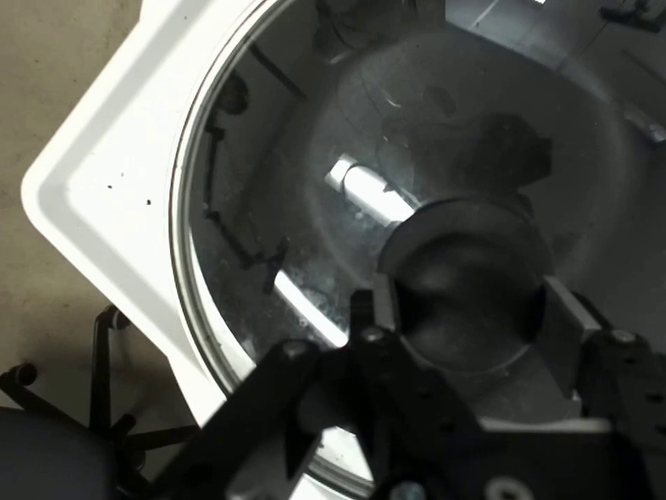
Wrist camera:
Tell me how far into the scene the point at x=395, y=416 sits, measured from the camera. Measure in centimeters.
Roughly 9.5 cm
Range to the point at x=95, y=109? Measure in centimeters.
Roughly 34.3 cm
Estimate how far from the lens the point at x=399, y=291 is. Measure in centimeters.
Roughly 16.3 cm
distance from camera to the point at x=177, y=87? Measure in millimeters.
Roughly 345 mm
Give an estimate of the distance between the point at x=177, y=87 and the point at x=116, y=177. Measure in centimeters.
Roughly 8.4 cm
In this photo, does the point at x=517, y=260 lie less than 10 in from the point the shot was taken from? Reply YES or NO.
YES
